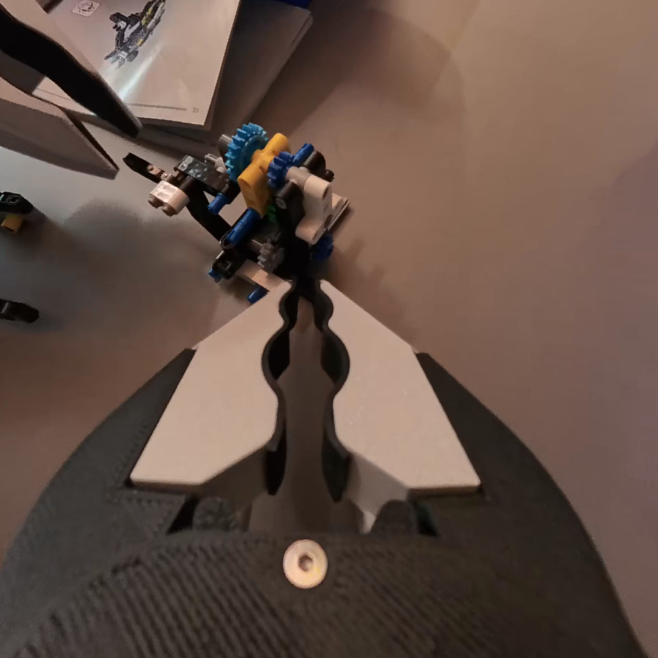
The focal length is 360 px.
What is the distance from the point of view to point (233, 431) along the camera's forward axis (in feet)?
0.239

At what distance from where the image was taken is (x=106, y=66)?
21.5 cm

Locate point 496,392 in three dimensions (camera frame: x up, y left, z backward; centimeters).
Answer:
(-2.6, -6.9, -15.6)

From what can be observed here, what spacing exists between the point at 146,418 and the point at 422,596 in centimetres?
5.8

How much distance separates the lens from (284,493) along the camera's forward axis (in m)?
0.144

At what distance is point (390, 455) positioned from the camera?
71 millimetres

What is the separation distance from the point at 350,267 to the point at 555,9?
22.3 centimetres

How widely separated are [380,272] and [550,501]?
12.4 cm

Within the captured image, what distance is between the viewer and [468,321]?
165 mm

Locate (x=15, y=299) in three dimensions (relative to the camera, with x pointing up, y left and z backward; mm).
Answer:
(15, 159, -172)

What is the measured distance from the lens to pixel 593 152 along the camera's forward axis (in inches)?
7.58

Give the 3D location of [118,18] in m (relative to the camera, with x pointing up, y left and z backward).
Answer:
(0.210, 0.144, -0.228)

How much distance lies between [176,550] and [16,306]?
0.164 m

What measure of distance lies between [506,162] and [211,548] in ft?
0.702

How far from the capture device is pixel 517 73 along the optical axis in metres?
0.212

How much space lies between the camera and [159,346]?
0.538 ft

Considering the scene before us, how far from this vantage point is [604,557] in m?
0.137

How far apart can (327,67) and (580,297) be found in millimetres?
194
